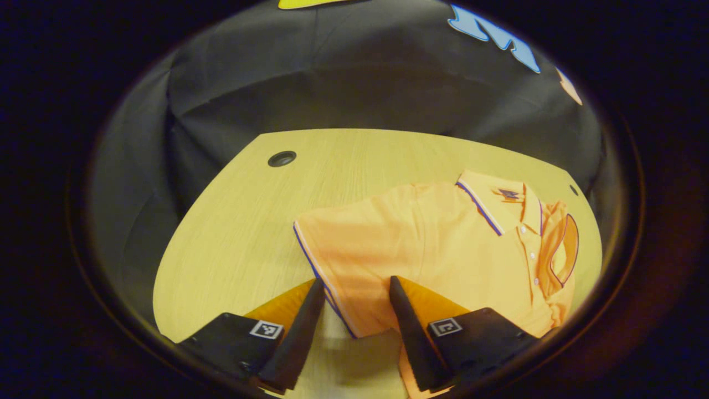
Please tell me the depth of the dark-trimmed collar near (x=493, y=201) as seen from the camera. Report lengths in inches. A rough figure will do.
The dark-trimmed collar near (x=493, y=201) sits about 8 in away.

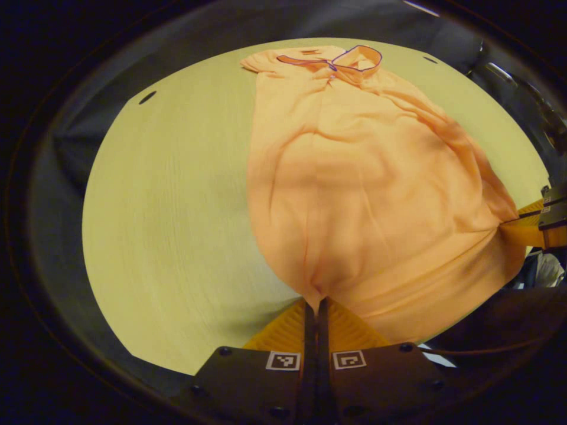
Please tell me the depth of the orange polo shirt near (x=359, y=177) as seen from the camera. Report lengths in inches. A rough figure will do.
The orange polo shirt near (x=359, y=177) sits about 6 in away.

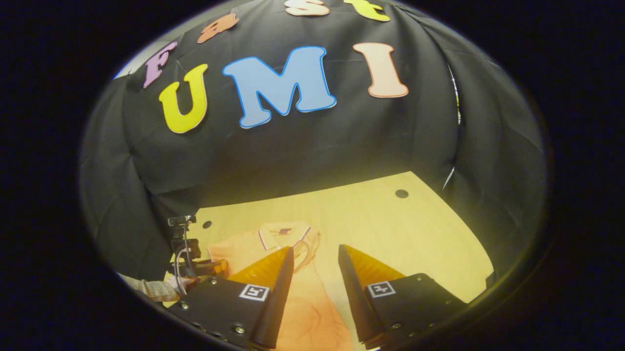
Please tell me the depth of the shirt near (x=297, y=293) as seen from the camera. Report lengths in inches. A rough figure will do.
The shirt near (x=297, y=293) sits about 11 in away.

